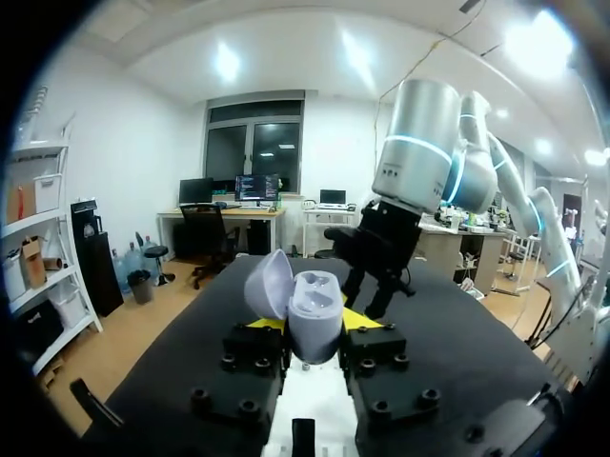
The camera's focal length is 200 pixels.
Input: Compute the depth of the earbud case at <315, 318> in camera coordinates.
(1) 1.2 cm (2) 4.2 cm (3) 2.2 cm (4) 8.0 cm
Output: 4
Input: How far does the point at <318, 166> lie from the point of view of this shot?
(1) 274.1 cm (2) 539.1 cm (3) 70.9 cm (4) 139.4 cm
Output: 1
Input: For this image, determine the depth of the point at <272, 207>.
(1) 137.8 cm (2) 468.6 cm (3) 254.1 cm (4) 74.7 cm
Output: 3
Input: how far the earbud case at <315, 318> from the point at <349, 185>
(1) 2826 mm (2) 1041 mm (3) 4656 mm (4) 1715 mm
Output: 1
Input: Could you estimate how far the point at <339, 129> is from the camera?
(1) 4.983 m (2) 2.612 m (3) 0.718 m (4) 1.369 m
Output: 2
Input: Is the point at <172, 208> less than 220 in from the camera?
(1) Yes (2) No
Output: 1
